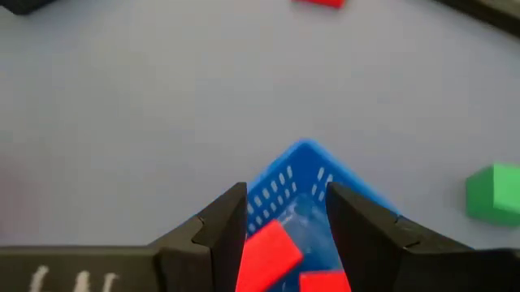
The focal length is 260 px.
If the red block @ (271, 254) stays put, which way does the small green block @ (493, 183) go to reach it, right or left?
left

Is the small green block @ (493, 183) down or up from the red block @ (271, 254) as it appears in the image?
up

